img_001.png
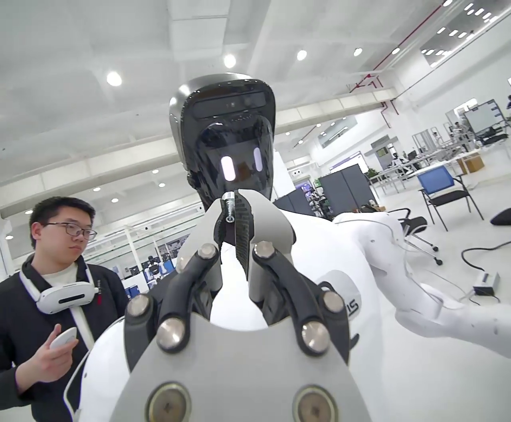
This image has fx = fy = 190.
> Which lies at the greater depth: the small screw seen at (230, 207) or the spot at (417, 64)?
The spot at (417, 64).
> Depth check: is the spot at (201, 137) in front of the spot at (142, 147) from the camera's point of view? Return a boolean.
True
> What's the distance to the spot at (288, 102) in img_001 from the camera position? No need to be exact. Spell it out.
Six hundred five centimetres.
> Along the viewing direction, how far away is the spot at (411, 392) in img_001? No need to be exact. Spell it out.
Ninety-two centimetres.
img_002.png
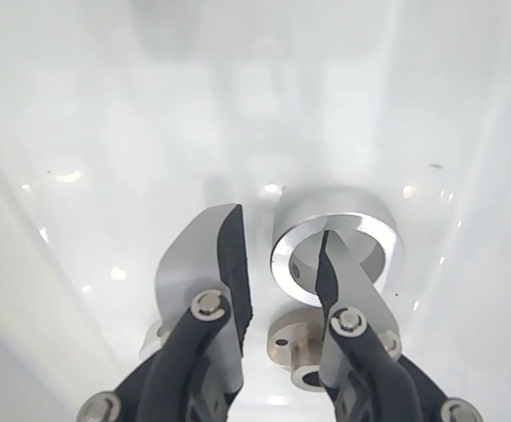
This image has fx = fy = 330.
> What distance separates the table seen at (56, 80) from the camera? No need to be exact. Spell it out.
Eleven centimetres.
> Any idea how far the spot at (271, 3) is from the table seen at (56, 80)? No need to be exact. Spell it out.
Seven centimetres.
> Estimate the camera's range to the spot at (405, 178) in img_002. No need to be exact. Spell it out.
Twelve centimetres.
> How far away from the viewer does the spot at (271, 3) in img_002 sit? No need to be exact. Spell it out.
Nine centimetres.
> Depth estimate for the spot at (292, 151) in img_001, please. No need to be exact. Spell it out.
Seven hundred one centimetres.
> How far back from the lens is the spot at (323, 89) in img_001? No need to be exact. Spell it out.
Five hundred ninety-six centimetres.
